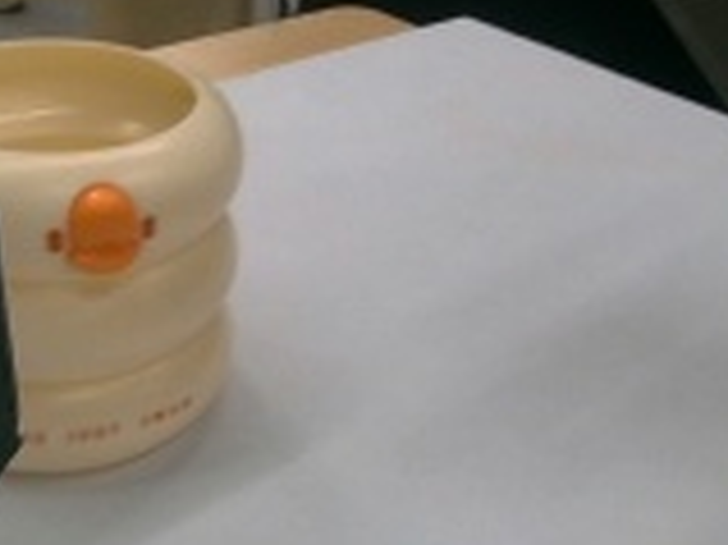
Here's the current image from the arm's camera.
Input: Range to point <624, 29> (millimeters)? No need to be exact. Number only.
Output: 1326
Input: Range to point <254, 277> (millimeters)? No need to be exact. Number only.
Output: 390
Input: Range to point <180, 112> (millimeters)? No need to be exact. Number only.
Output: 294
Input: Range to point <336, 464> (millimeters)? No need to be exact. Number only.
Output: 307
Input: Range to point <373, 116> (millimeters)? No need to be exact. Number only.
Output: 525
